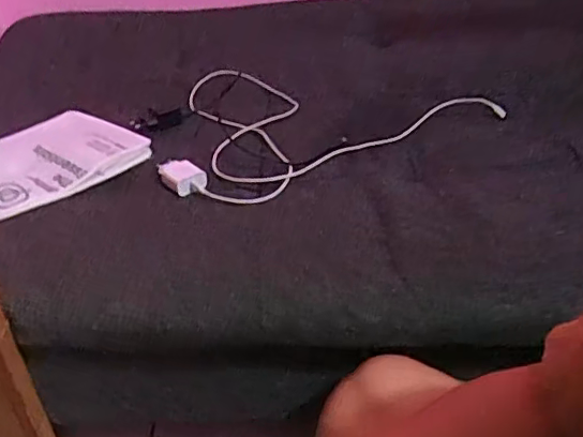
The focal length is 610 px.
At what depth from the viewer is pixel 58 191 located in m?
0.792

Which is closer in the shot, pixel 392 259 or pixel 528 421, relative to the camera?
pixel 528 421

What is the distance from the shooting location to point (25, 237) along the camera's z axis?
0.659m

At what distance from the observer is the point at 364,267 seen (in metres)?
0.634

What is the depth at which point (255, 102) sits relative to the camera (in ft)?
3.645

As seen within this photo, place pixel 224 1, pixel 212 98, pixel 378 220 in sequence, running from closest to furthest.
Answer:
pixel 378 220
pixel 212 98
pixel 224 1

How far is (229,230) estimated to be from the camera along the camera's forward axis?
69.5 centimetres

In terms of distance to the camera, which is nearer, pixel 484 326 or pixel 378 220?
pixel 484 326

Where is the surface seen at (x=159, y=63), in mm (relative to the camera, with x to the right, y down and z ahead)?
(-320, -375, 1459)

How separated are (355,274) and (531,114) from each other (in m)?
0.508

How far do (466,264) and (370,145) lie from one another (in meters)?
0.289

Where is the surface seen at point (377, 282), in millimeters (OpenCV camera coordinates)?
(87, 64, 622)

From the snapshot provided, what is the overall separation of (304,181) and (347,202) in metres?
0.079

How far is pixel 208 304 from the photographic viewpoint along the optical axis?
606 mm

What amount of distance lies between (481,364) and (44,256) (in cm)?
46.1

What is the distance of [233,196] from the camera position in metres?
0.767

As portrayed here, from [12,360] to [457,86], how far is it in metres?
1.130

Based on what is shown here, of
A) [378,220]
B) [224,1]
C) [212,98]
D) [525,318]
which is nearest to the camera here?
[525,318]

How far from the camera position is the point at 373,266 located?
63.7cm

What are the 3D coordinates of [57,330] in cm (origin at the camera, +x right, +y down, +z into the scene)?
(-23.2, 11.1, 59.3)

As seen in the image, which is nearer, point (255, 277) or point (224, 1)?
point (255, 277)

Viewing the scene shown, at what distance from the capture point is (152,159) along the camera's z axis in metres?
0.869

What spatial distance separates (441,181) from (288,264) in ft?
0.863
